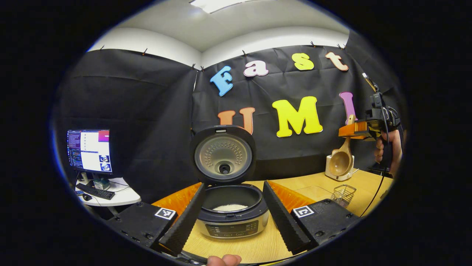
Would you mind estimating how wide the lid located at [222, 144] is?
about 21.1 centimeters
